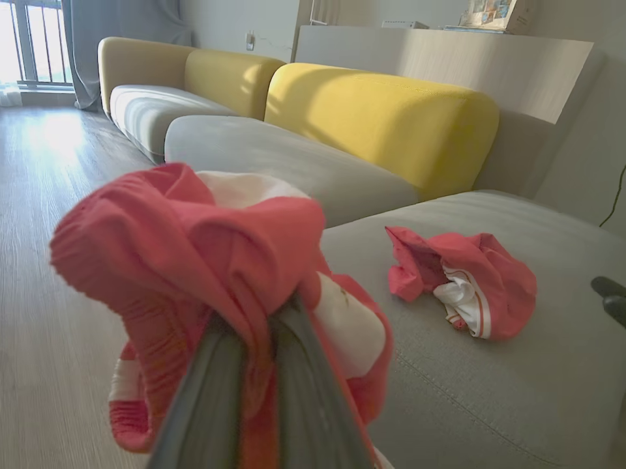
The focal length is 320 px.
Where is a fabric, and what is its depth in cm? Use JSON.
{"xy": [410, 124], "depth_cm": 113.4}
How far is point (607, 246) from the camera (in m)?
0.793
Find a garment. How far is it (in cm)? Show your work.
Position in the image: (454, 266)
Endpoints: (456, 328), (463, 236)
Size in pixels = sqrt((463 - 456)^2 + (328 - 236)^2) = 92 px
Physical size: about 12.7 cm
Depth = focal length * physical size / size in pixels = 320 * 12.7 / 92 = 44.2 cm
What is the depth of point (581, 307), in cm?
51.6
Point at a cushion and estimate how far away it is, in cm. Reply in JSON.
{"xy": [222, 144], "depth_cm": 122.4}
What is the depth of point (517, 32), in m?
1.146
